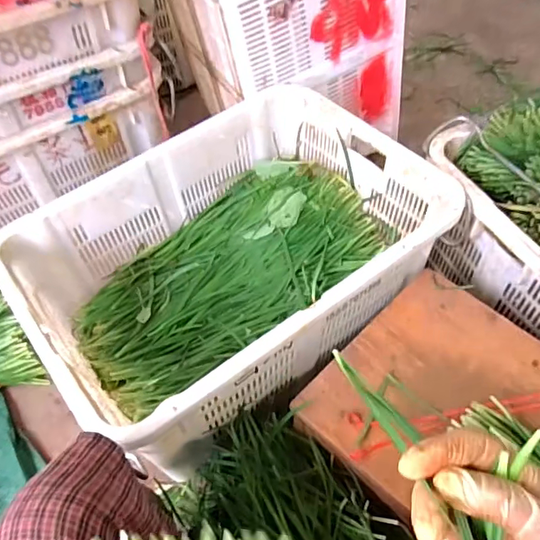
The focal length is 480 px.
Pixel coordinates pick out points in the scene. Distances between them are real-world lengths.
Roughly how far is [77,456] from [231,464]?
1.196 feet

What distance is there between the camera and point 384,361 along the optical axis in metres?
0.68

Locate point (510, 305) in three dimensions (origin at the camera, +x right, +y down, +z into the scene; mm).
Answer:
(400, 63, 808)

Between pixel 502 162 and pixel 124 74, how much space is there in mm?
715

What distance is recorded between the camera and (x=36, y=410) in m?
0.94

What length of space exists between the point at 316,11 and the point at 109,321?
27.28 inches

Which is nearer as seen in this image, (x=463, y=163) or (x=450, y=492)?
(x=450, y=492)

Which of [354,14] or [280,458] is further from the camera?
[354,14]

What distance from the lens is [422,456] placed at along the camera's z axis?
0.26m

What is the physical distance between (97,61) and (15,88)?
15.3 centimetres

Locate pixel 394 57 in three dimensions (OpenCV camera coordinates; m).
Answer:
(0.268, -0.449, 1.101)

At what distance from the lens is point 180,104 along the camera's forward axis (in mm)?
1575

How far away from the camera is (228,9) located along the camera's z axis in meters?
0.89

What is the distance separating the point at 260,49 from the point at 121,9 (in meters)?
0.26

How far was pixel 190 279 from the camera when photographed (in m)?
0.92

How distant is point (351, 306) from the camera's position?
761 mm

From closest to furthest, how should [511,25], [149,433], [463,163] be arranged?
[149,433] < [463,163] < [511,25]

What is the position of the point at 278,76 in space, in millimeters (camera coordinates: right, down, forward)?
(16, -379, 1010)

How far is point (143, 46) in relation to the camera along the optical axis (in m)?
0.95

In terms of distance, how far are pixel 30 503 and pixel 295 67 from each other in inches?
35.72

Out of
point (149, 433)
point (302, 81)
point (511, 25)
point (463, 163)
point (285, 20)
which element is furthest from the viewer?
point (511, 25)

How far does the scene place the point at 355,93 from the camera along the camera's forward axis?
114.0 cm

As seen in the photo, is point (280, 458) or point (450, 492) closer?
point (450, 492)
